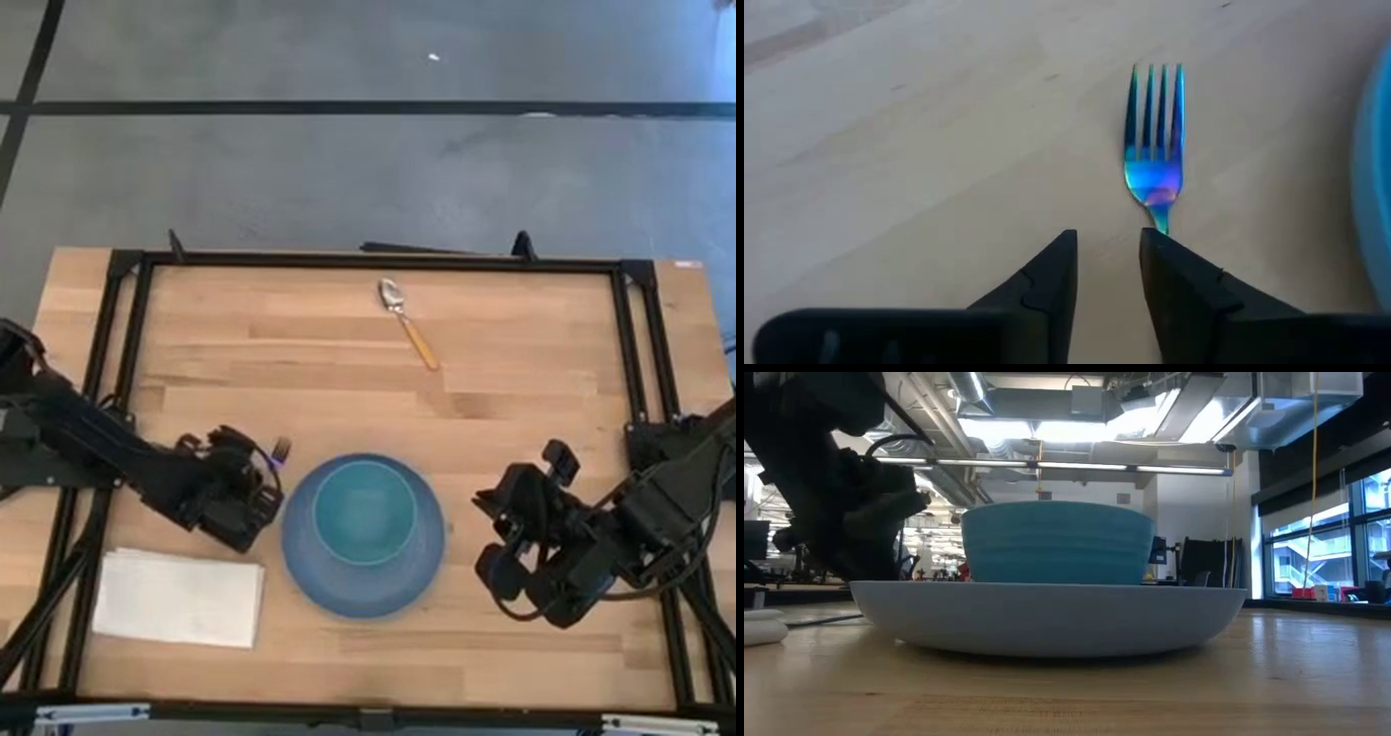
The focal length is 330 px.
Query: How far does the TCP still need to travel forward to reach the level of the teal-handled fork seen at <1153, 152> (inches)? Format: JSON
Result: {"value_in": 1.2}
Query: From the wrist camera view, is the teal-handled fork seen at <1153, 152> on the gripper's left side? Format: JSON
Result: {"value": false}
